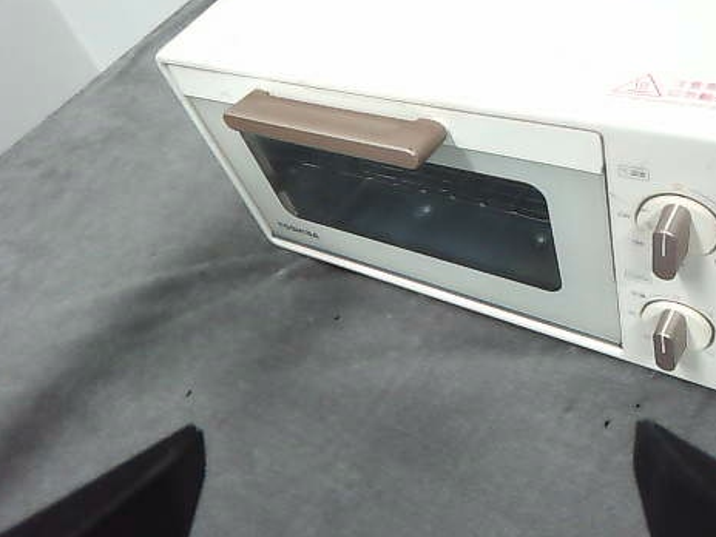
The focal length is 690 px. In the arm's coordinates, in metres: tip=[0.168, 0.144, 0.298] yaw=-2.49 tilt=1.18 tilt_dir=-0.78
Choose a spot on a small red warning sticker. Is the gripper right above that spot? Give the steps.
Small red warning sticker: pixel (688, 91)
Spot straight below the gripper: below the picture
Error right in the picture ≈ 0.091 m
Error up in the picture ≈ 0.187 m
Picture right, in the arm's axes = (cos(yaw), sin(yaw)) = (cos(-2.49), sin(-2.49)) = (-0.795, -0.606)
Picture up, in the arm's axes = (-sin(yaw), cos(yaw)) = (0.606, -0.795)
Move = error right · picture right + error up · picture up = 0.091 · (-0.795, -0.606) + 0.187 · (0.606, -0.795) = (0.041, -0.204) m
New position = tip + move = (0.168, 0.144) + (0.041, -0.204) = (0.209, -0.060) m
Length of the move = √(0.041² + (-0.204)²) = 0.208 m
Lined up (within 0.02 m)? 0.208 ≥ 0.02, so no
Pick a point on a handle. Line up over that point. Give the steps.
Handle: pixel (403, 142)
Spot straight below the gripper: below the picture
Error right in the picture ≈ -0.033 m
Error up in the picture ≈ 0.215 m
Picture right, in the arm's axes = (cos(yaw), sin(yaw)) = (cos(-2.49), sin(-2.49)) = (-0.795, -0.606)
Picture up, in the arm's axes = (-sin(yaw), cos(yaw)) = (0.606, -0.795)
Move = error right · picture right + error up · picture up = -0.033 · (-0.795, -0.606) + 0.215 · (0.606, -0.795) = (0.157, -0.151) m
New position = tip + move = (0.168, 0.144) + (0.157, -0.151) = (0.325, -0.007) m
Length of the move = √(0.157² + (-0.151)²) = 0.218 m
Already lined up (within 0.02 m)? 0.218 ≥ 0.02, so no
